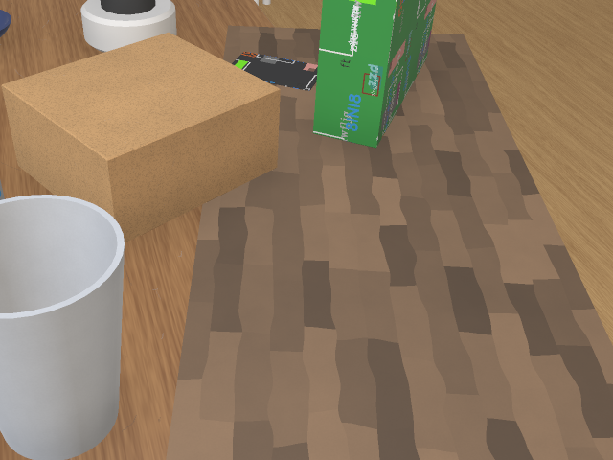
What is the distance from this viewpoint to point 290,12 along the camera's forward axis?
2.701 meters

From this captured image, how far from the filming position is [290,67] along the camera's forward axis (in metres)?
0.717

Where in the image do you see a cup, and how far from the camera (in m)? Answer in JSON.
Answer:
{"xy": [45, 350], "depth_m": 0.302}

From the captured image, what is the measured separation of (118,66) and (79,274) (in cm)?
23.3

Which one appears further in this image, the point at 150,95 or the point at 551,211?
the point at 551,211

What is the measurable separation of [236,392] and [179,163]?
0.555 feet

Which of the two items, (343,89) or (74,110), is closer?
(74,110)

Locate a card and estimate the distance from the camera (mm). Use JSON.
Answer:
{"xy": [279, 70], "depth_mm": 711}

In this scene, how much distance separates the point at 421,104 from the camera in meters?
0.673

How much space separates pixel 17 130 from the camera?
0.530 meters

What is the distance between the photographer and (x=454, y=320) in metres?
0.454

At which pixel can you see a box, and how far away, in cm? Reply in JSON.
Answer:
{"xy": [145, 129], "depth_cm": 47.9}

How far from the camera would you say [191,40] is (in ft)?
2.482

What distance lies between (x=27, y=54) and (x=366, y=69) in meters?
0.347

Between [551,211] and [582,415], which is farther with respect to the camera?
[551,211]

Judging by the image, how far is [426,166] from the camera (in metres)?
0.591

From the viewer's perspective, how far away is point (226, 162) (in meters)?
0.530

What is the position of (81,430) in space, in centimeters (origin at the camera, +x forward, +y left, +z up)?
(35.2, 10.6, -9.5)

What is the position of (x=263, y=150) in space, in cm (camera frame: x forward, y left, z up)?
(55.5, 3.2, 5.9)

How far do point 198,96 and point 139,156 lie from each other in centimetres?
7.7
